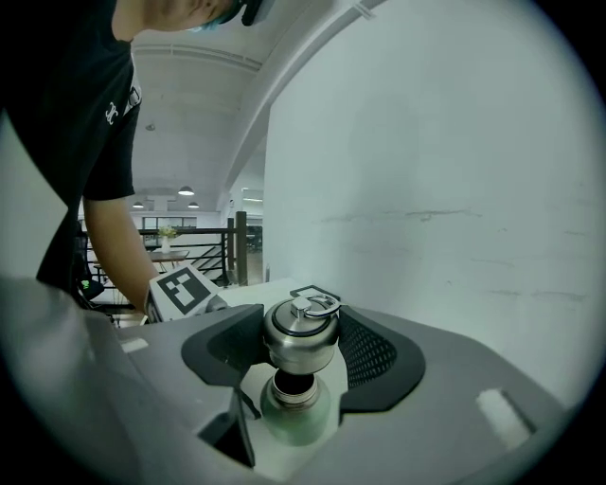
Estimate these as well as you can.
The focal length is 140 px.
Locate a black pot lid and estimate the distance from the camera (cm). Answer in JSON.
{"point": null, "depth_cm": null}
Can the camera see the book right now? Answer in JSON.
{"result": false}
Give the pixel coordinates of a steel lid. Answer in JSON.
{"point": [300, 331]}
